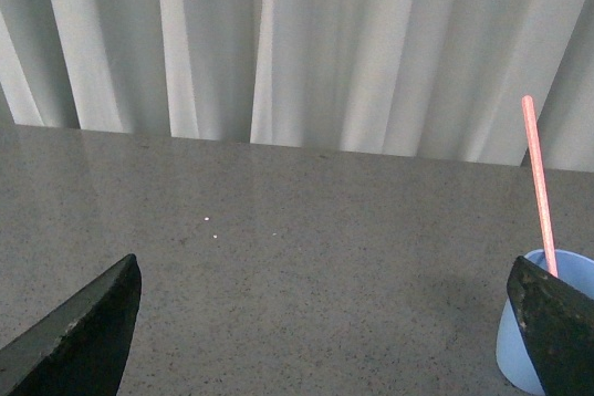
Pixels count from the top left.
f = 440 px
TCP to the blue cup at (579,271), side/vertical/depth components? No need to be exact. Reply in plain English. In gripper coordinates, the offset from the fingertips to the blue cup at (579,271) is 23 centimeters to the right, 17 centimeters down and 18 centimeters forward.
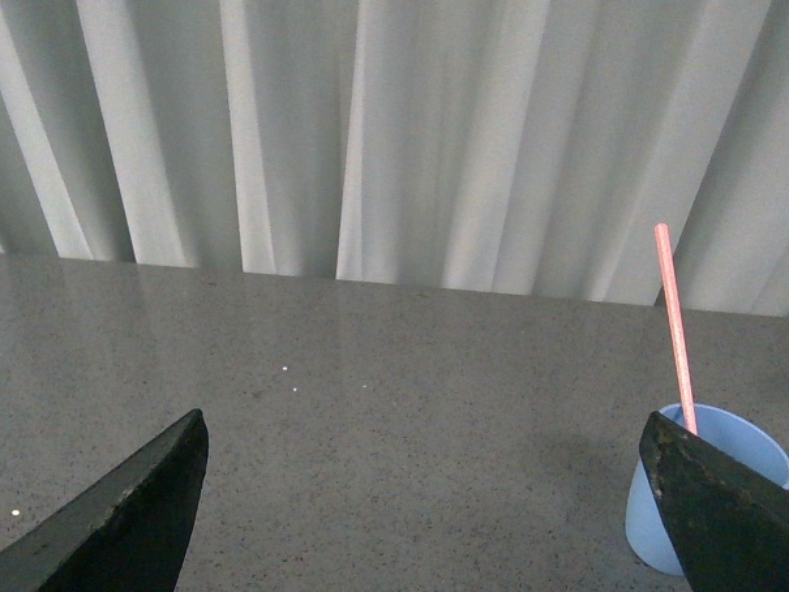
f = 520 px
TCP to the blue cup at (727,430), side/vertical/depth components? No need to be exact. Reply in plain English. In gripper coordinates, the offset from the fingertips to the blue cup at (727,430) is 23 centimeters to the right, 17 centimeters down and 18 centimeters forward.
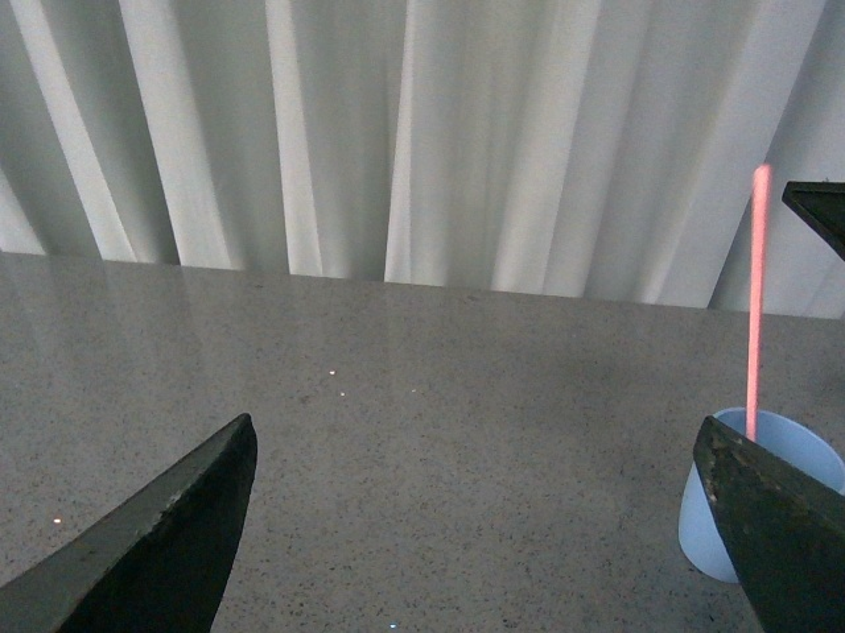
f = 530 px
TCP to the blue cup at (782,435), side/vertical/depth components? No need to be exact. Reply in plain English. In gripper coordinates, the offset from the fingertips to the blue cup at (782,435) is 23 centimeters to the right, 16 centimeters down and 18 centimeters forward.
